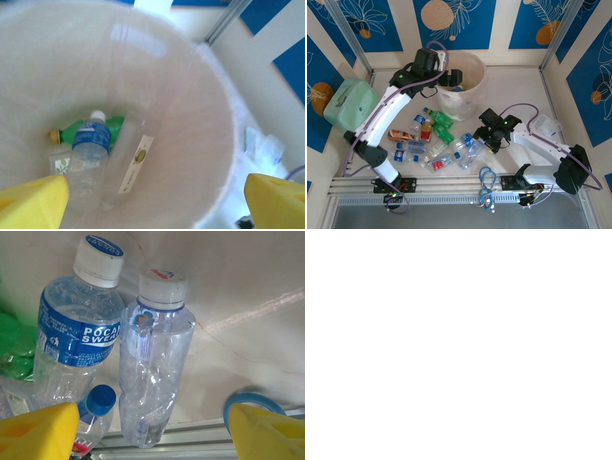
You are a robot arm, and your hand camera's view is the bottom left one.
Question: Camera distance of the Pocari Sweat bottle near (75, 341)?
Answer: 0.132m

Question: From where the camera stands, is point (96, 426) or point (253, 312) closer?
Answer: Point (253, 312)

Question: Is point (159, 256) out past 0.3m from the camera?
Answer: Nope

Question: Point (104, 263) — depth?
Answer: 0.113m

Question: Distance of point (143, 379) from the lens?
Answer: 0.152m

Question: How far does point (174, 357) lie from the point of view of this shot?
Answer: 0.133m

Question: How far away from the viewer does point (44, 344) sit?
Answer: 0.142m

